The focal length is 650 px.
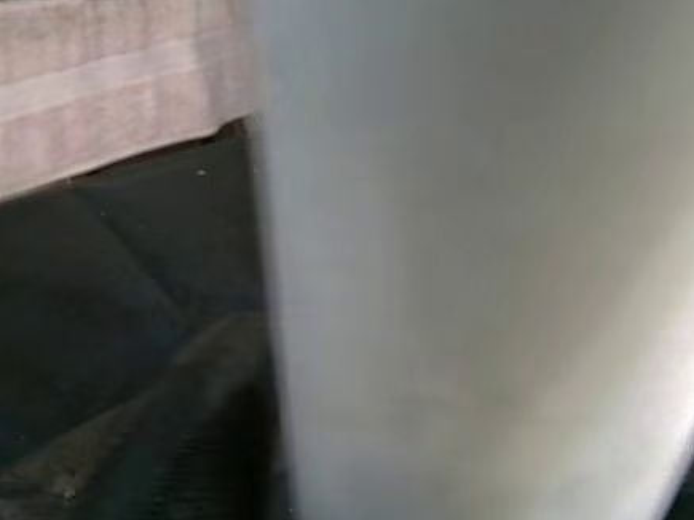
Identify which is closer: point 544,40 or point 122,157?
point 544,40

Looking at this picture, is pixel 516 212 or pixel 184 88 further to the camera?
pixel 184 88

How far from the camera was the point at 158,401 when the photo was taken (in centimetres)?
6.9

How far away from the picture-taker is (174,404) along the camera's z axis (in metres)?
0.068

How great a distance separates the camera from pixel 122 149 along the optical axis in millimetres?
800

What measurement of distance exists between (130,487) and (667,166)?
0.052m

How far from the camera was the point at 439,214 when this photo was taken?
0.048 m

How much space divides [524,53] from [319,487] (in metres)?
0.041

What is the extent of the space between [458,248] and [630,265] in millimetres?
13

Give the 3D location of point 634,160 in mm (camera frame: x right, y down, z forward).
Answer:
(19, -7, 43)

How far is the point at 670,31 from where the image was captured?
1.57 inches

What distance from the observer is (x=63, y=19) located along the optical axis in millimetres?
700

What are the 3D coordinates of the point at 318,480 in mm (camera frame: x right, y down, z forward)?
(-3, 21, 59)

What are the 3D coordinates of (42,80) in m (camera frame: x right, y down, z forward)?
(-0.330, -0.194, 0.712)

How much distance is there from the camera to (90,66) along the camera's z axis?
28.99 inches

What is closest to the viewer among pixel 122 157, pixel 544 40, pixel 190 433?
pixel 544 40

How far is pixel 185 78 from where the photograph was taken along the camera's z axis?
0.810 meters

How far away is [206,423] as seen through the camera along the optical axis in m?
0.065

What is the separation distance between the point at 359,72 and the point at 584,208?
1.8 centimetres

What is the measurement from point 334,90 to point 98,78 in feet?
2.556

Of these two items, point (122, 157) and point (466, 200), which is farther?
point (122, 157)

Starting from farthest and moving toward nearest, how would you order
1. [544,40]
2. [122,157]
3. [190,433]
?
[122,157] → [190,433] → [544,40]

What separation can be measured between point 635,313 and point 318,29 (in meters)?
0.032
